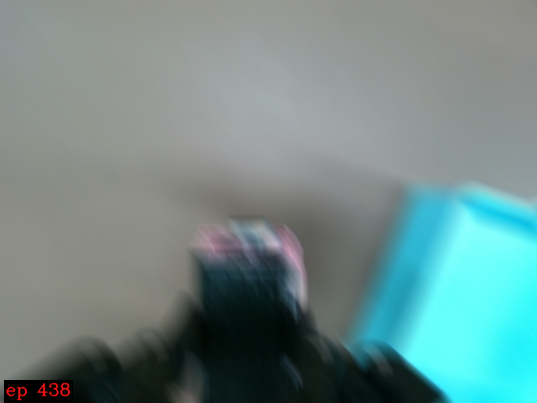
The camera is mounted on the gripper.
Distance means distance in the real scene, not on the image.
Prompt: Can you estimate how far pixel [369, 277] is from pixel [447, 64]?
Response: 22.4 cm

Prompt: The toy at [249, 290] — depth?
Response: 14.2 cm

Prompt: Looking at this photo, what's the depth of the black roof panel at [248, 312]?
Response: 14.3 cm

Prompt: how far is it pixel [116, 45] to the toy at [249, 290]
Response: 28.5 cm

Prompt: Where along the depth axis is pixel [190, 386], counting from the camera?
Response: 20.6 cm

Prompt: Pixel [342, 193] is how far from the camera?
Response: 32.9 cm

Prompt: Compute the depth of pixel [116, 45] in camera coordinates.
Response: 30.7 cm

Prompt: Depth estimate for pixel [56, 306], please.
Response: 34.7 cm

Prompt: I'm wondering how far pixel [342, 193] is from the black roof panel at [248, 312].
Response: 21.2 cm

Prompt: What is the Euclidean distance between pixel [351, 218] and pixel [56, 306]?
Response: 32.9 cm

